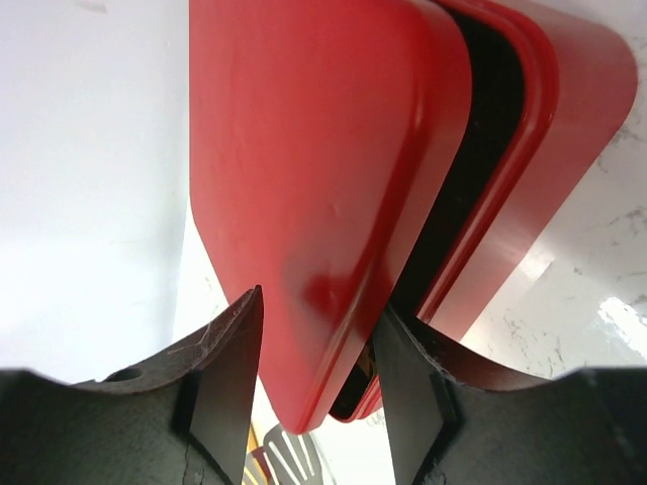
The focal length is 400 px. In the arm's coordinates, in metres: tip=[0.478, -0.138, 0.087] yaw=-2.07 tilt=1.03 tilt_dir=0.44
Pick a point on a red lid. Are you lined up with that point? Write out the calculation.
Red lid: at (324, 182)
Where the gripper would land, going straight down: (316, 298)
Offset right in the picture ≈ 0.017 m
Offset up in the picture ≈ 0.048 m
Picture right, in the arm's axes = (cos(yaw), sin(yaw)) = (cos(-2.07), sin(-2.07)) = (-0.479, -0.878)
Picture up, in the arm's axes = (-sin(yaw), cos(yaw)) = (0.878, -0.479)
Move = offset right * picture right + offset up * picture up = 0.017 * (-0.479, -0.878) + 0.048 * (0.878, -0.479) = (0.034, -0.038) m
Target = tip + move = (0.478, -0.138) + (0.034, -0.038) = (0.512, -0.176) m
Length of the move = sqrt(0.034^2 + (-0.038)^2) = 0.051 m
Lined up (within 0.02 m)? 0.051 >= 0.02, so no
